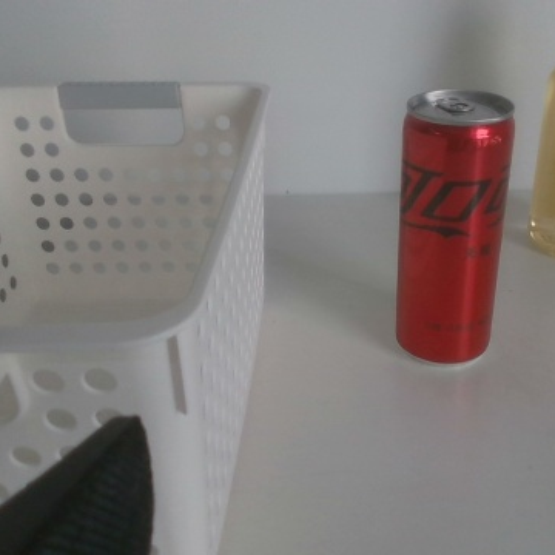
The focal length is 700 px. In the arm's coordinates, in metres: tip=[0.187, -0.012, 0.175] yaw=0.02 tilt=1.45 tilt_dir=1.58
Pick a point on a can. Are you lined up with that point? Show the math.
Can: at (455, 224)
Where the gripper would land, going straight down: below the image
Error right in the image ≈ 0.057 m
Error up in the image ≈ 0.229 m
Image right, in the arm's axes = (cos(yaw), sin(yaw)) = (cos(0.02), sin(0.02)) = (1.000, 0.020)
Image up, in the arm's axes = (-sin(yaw), cos(yaw)) = (-0.020, 1.000)
Move = error right × image right + error up × image up = 0.057 × (1.000, 0.020) + 0.229 × (-0.020, 1.000) = (0.052, 0.230) m
Target = tip + move = (0.187, -0.012) + (0.052, 0.230) = (0.239, 0.218) m
Distance to move = √(0.052² + 0.230²) = 0.236 m
Lined up (within 0.02 m)? 0.236 ≥ 0.02, so no
